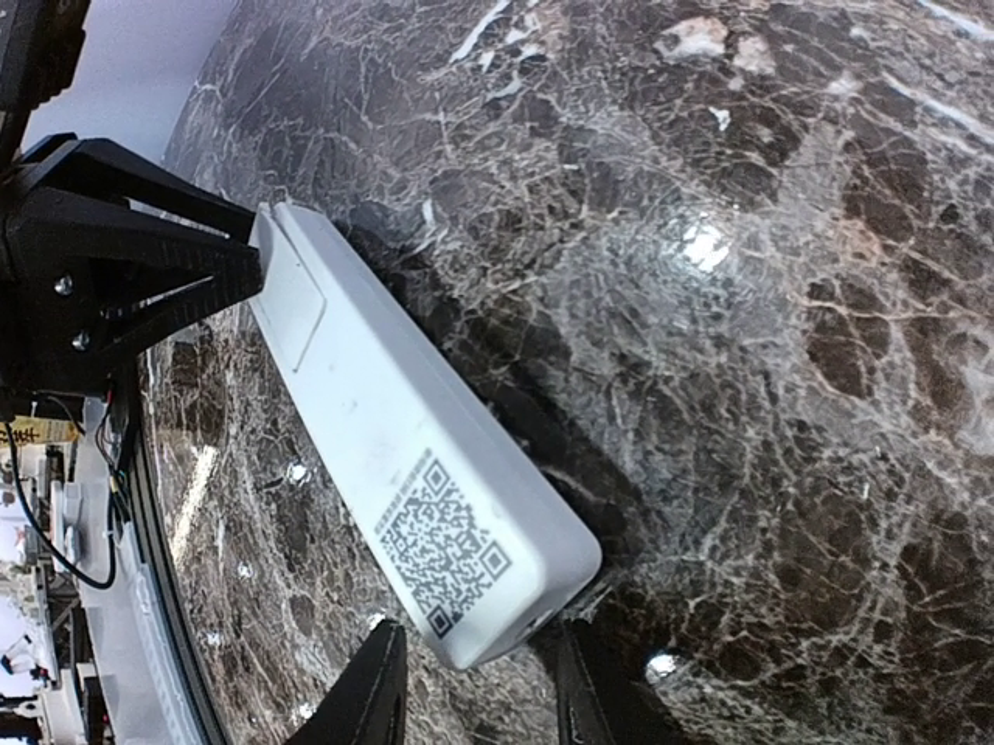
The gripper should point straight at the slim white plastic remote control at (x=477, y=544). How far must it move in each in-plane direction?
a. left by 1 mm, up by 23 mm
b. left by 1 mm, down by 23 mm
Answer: a
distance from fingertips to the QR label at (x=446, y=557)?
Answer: 20 mm
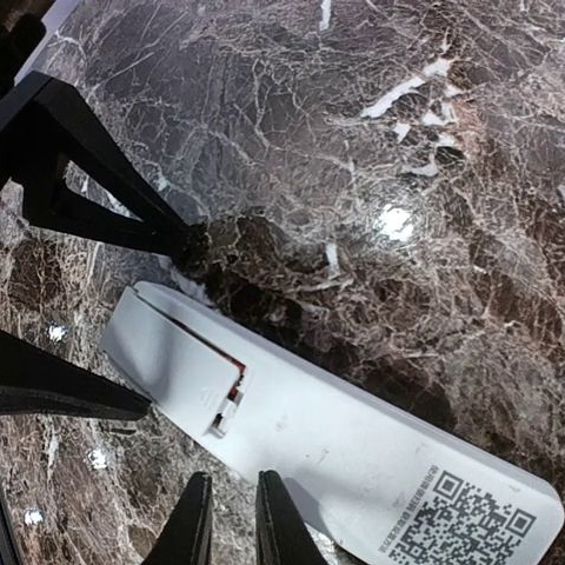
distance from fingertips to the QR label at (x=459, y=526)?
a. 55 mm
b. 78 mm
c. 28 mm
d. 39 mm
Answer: a
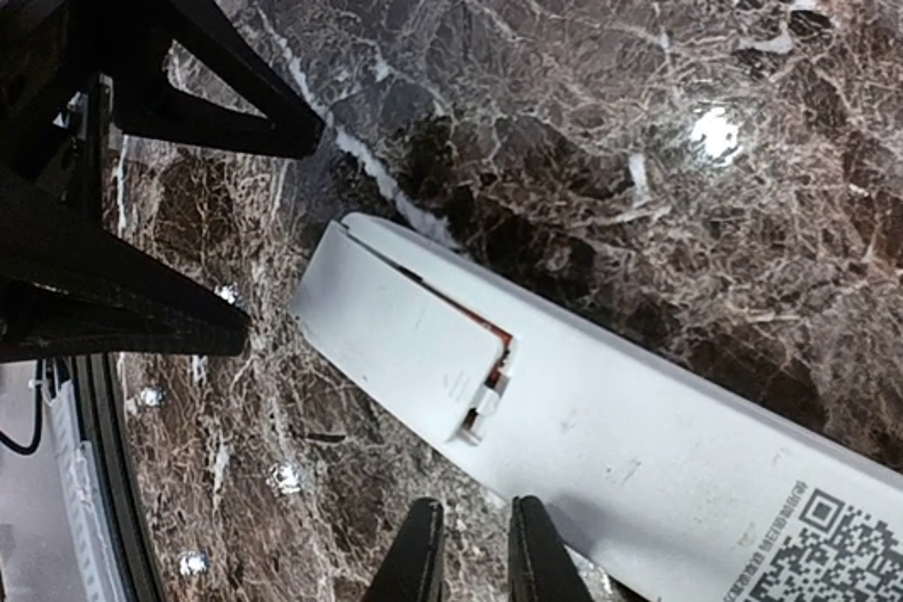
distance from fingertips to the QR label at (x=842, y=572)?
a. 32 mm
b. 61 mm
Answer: b
